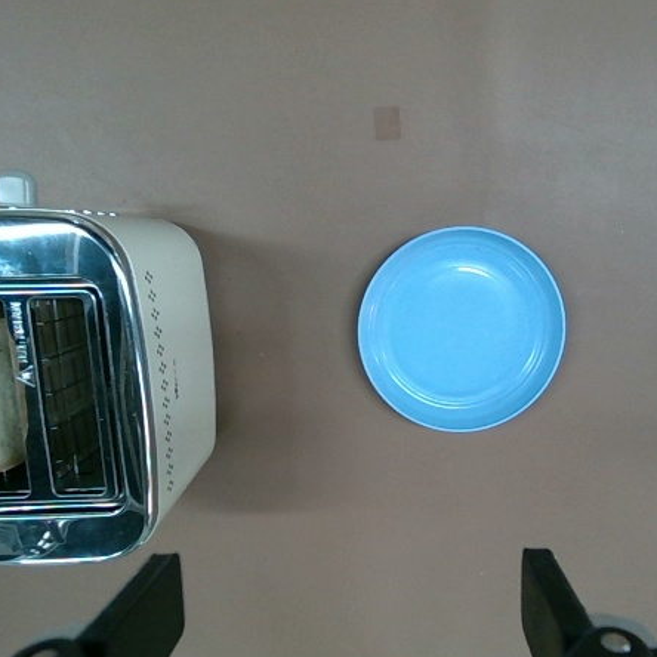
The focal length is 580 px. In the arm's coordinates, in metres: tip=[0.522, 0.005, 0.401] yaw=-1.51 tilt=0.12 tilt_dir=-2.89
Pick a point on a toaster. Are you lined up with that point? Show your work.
Toaster: at (96, 292)
Where the gripper would land: (372, 328)
Offset right in the picture ≈ -0.176 m
Offset up in the picture ≈ 0.058 m
Picture right, in the arm's axes = (cos(yaw), sin(yaw)) = (cos(-1.51), sin(-1.51)) = (0.061, -0.998)
Picture up, in the arm's axes = (-sin(yaw), cos(yaw)) = (0.998, 0.061)
Move = offset right × picture right + offset up × picture up = -0.176 × (0.061, -0.998) + 0.058 × (0.998, 0.061) = (0.047, 0.179) m
Target = tip + move = (0.522, 0.005) + (0.047, 0.179) = (0.569, 0.184) m
Length of the move = √(0.047² + 0.179²) = 0.185 m
Lined up (within 0.02 m)? 0.185 ≥ 0.02, so no
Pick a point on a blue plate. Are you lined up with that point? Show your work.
Blue plate: at (462, 318)
Where the gripper would land: (372, 328)
Offset right in the picture ≈ 0.088 m
Offset up in the picture ≈ 0.006 m
Picture right, in the arm's axes = (cos(yaw), sin(yaw)) = (cos(-1.51), sin(-1.51)) = (0.061, -0.998)
Picture up, in the arm's axes = (-sin(yaw), cos(yaw)) = (0.998, 0.061)
Move = offset right × picture right + offset up × picture up = 0.088 × (0.061, -0.998) + 0.006 × (0.998, 0.061) = (0.011, -0.087) m
Target = tip + move = (0.522, 0.005) + (0.011, -0.087) = (0.533, -0.082) m
Length of the move = √(0.011² + (-0.087)²) = 0.088 m
Lined up (within 0.02 m)? 0.088 ≥ 0.02, so no
